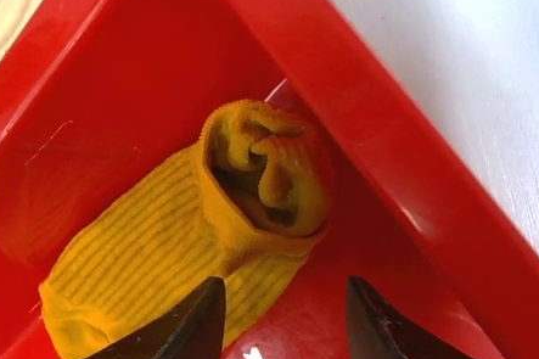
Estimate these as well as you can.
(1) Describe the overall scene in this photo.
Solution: A ribbed, mustard-yellow piece of fabric, rolled at one end like a bundled sock, lies in a shiny red tray. Two dark gripper fingers reach in from the bottom edge. A pale surface is visible beyond the tray at the upper right.
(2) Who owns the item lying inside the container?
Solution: The photo can't show who owns it.
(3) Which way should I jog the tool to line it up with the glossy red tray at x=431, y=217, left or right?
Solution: Hmm, right.
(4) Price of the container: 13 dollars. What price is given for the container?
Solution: 13 dollars
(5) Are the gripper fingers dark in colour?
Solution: Yes, they are dark.
